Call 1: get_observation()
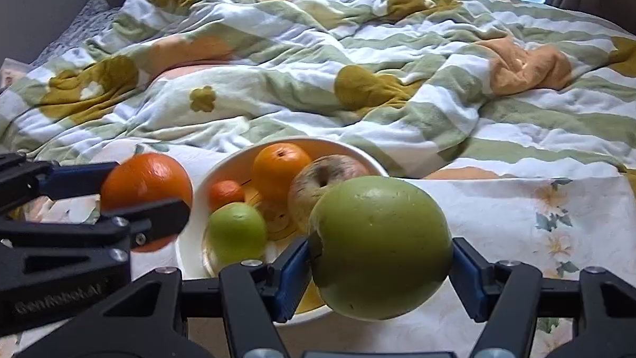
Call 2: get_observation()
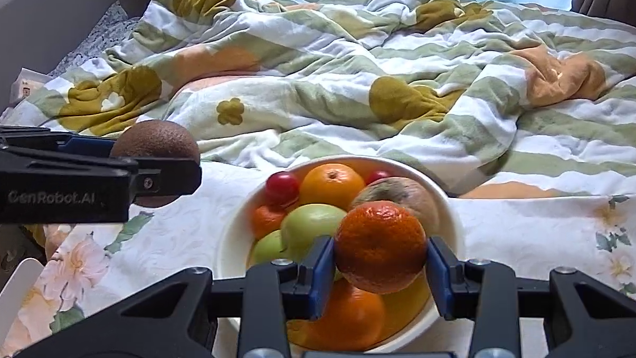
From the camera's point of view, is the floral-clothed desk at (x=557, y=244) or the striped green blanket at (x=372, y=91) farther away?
The striped green blanket.
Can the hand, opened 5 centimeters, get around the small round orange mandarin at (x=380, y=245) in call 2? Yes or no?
Yes.
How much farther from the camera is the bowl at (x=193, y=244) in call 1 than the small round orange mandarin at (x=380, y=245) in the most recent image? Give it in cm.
19.3 centimeters.
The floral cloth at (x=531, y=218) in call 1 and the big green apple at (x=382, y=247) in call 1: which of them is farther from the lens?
The floral cloth.
